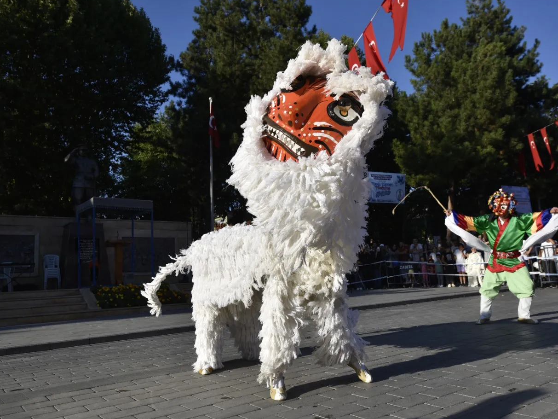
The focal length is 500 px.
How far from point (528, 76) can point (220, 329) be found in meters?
27.9

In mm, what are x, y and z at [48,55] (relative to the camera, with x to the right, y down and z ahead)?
(-8585, -5736, 18594)

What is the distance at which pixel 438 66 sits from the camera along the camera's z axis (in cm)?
2580

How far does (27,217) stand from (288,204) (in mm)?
15377

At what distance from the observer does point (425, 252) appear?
63.5 ft

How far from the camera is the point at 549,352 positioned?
573 cm

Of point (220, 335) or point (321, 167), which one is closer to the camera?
point (321, 167)

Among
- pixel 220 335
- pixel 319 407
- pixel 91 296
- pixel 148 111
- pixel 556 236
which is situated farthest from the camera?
pixel 556 236

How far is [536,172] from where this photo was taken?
26.6 metres

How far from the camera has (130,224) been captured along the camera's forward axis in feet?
62.0

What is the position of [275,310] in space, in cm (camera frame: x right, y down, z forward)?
(-3, 88, 431)

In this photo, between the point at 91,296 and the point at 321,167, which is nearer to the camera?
the point at 321,167

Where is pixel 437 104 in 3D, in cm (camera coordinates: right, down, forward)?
(786, -520, 2477)

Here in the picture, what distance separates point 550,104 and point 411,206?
360 inches

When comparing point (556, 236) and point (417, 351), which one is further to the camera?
point (556, 236)

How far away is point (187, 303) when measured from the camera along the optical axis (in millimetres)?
14614

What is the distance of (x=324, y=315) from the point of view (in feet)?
14.5

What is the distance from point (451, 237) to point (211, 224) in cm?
1303

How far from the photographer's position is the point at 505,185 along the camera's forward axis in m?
26.6

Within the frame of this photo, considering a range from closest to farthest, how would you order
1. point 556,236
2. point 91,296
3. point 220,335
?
1. point 220,335
2. point 91,296
3. point 556,236

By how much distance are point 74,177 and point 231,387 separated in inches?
622

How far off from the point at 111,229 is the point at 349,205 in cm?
1594

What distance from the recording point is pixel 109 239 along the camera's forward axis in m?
18.5
